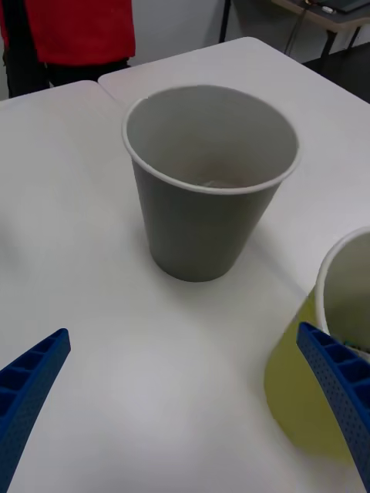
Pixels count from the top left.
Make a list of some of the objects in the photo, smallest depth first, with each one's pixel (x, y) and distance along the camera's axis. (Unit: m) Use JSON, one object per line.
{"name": "yellow paper cup", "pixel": [338, 304], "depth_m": 0.378}
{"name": "gray paper cup", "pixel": [208, 161], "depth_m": 0.487}

